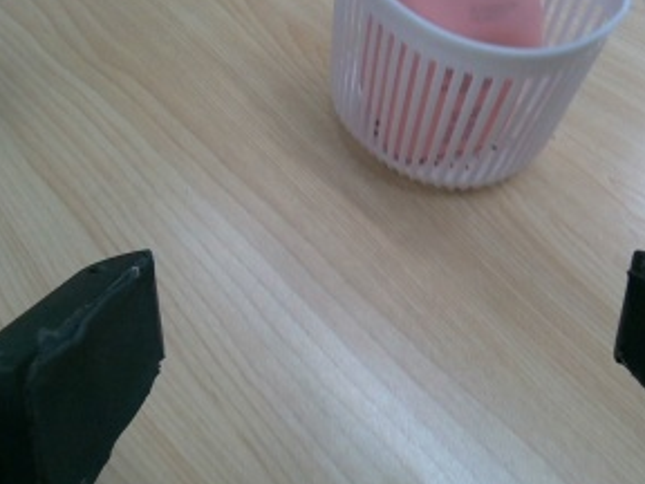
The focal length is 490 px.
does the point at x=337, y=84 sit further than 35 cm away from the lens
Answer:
Nope.
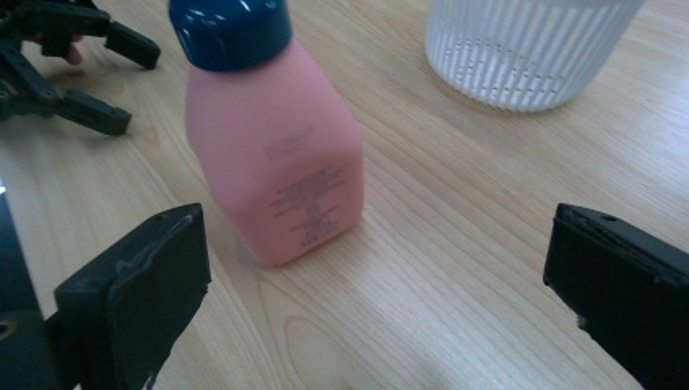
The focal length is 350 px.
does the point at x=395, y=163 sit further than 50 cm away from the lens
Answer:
Nope.
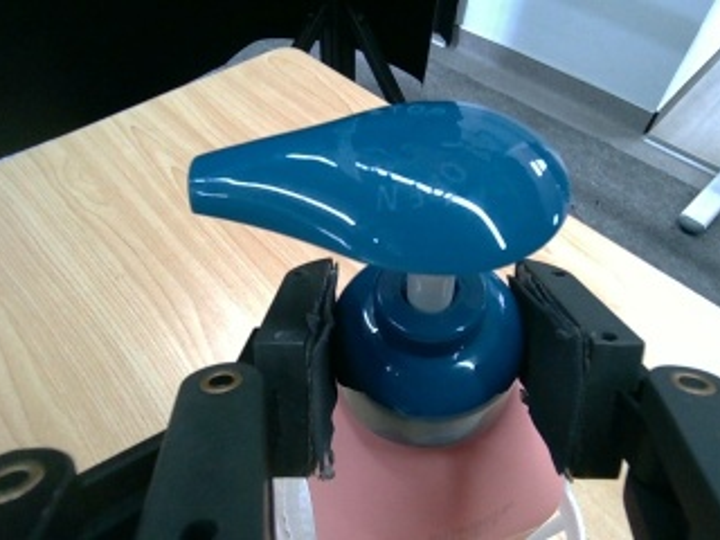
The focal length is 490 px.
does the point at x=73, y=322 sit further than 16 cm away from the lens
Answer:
Yep.
